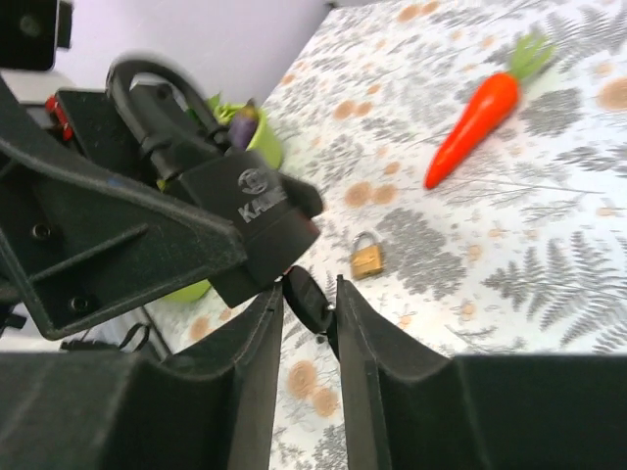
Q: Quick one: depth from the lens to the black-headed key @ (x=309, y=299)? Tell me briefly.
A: Depth: 15.4 cm.
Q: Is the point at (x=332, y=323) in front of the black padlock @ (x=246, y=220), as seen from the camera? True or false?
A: false
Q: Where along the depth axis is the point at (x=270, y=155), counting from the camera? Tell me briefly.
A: It's roughly 61.0 cm from the lens.
